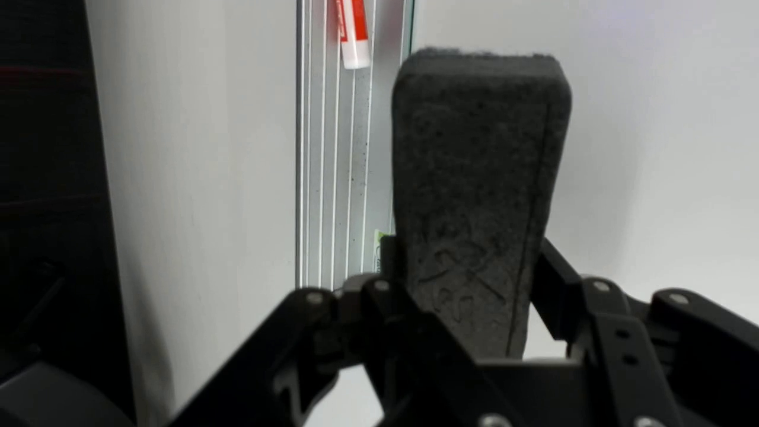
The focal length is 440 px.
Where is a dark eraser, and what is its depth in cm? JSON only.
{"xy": [481, 104], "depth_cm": 11.7}
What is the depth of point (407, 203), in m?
0.134
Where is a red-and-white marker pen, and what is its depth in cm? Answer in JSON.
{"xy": [354, 40], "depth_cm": 28.8}
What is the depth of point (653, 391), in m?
0.077
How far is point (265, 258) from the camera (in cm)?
48.3
